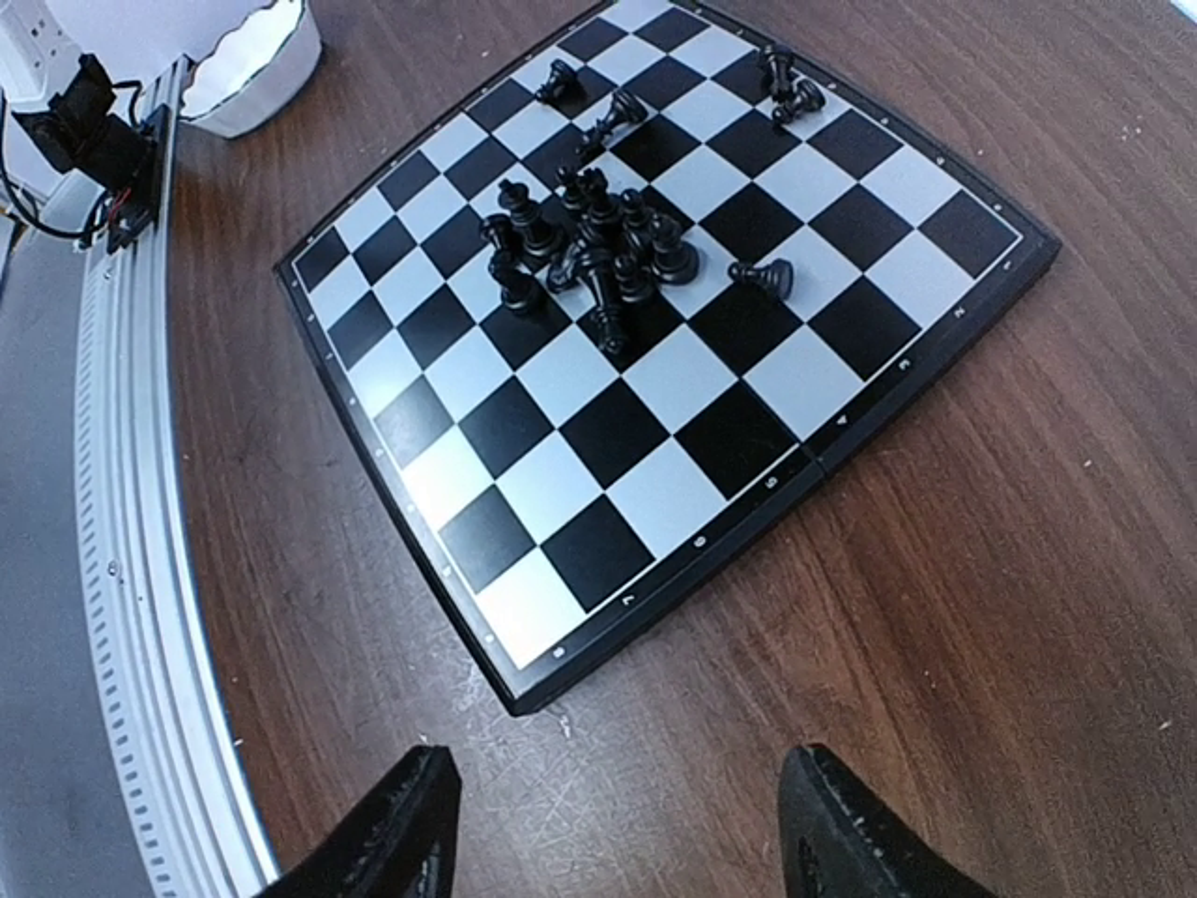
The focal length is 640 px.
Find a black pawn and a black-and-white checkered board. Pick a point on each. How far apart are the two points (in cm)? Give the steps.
Black pawn: pixel (775, 279), depth: about 23.0 cm
Black-and-white checkered board: pixel (567, 485), depth: about 23.3 cm
Difference across the image: about 11.0 cm
Depth difference = 23.3 - 23.0 = 0.3 cm
Straight-line distance = sqrt(difference across the image^2 + depth difference^2) = sqrt(11.0^2 + 0.3^2) = 11.0 cm
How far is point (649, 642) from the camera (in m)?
0.225
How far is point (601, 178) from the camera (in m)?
0.236
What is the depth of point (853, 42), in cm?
27.3
